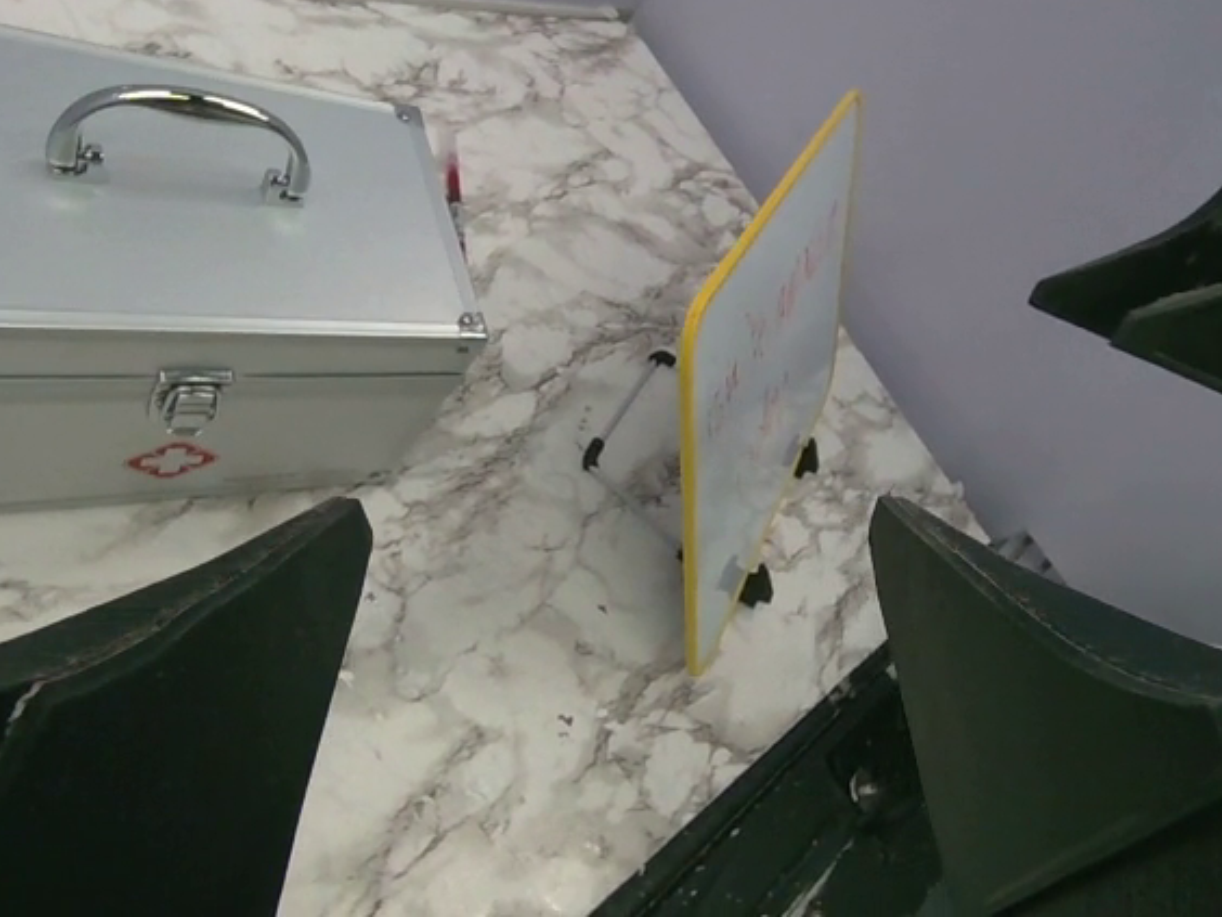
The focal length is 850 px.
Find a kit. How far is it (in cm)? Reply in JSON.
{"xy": [198, 291], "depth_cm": 34.7}
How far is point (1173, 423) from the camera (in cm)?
76.9
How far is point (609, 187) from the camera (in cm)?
80.8
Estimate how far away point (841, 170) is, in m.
0.609
